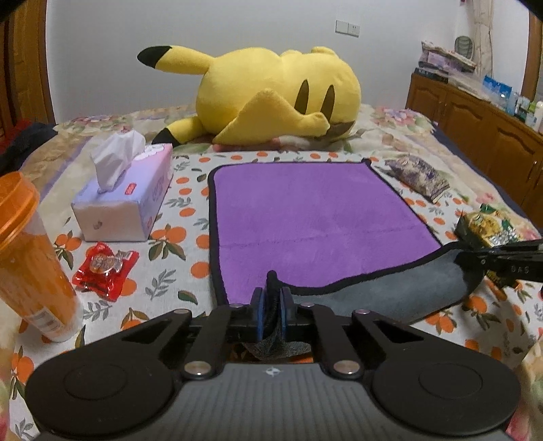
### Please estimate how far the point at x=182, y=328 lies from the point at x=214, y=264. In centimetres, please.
Straight line: 16 cm.

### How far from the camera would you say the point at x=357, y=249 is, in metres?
That's 0.27 m.

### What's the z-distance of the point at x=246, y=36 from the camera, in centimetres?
116 cm or so.

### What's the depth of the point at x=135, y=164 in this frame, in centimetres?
Depth: 27 cm.

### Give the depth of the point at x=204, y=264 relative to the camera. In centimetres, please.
It's about 24 cm away.

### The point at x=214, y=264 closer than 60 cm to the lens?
yep

